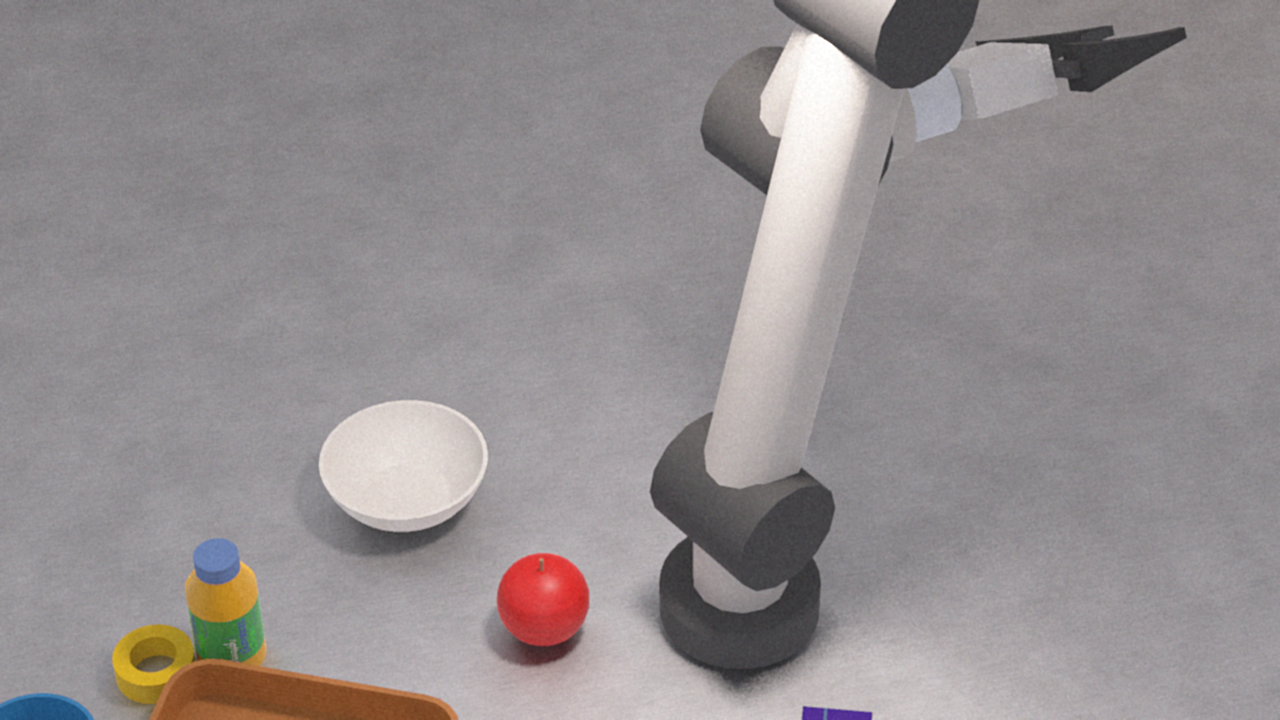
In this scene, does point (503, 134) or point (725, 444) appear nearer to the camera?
point (725, 444)

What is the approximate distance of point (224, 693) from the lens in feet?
6.231

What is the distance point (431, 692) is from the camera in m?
1.904

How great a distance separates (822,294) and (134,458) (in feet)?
1.938

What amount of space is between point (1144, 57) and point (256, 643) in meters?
0.708

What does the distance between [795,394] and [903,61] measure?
252mm

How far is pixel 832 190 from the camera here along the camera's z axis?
1.710 metres

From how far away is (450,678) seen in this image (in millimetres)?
1913

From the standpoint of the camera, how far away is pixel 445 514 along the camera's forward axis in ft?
6.494

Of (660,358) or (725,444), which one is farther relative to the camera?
(660,358)

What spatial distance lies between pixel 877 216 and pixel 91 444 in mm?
649

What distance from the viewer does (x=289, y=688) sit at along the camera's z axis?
188.0 centimetres

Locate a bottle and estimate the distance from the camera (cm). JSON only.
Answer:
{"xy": [224, 605], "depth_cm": 186.7}

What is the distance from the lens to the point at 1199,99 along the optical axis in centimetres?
237.3

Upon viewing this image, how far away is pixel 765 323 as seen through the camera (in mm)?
1770

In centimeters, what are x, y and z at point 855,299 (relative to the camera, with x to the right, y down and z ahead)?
(16.8, -4.7, 219.2)

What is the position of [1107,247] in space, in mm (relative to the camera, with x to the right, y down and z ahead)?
(371, -89, 2235)

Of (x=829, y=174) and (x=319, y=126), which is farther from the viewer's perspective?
(x=319, y=126)
